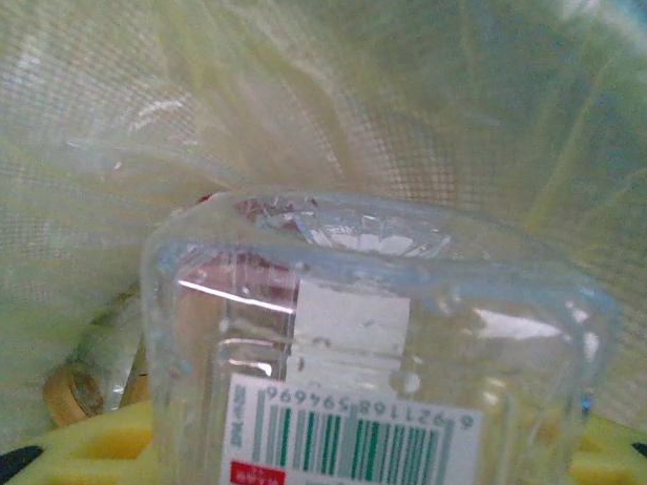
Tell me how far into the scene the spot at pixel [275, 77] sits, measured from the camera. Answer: 142 mm
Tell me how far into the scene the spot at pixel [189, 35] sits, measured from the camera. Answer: 136 mm
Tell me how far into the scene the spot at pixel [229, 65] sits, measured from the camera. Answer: 143 mm
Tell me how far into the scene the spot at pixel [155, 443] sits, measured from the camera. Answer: 63 mm
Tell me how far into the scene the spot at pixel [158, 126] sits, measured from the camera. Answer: 168 mm
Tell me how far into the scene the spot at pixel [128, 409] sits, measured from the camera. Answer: 73 mm
